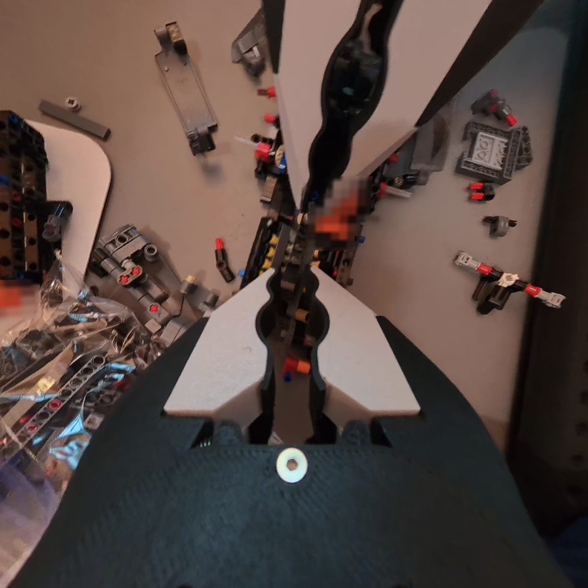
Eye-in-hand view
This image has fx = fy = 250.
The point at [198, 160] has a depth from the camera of 18 cm.
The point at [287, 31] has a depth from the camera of 9 cm.
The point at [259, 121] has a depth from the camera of 19 cm.
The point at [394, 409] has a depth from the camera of 6 cm.
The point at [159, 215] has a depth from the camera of 18 cm.
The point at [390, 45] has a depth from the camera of 9 cm.
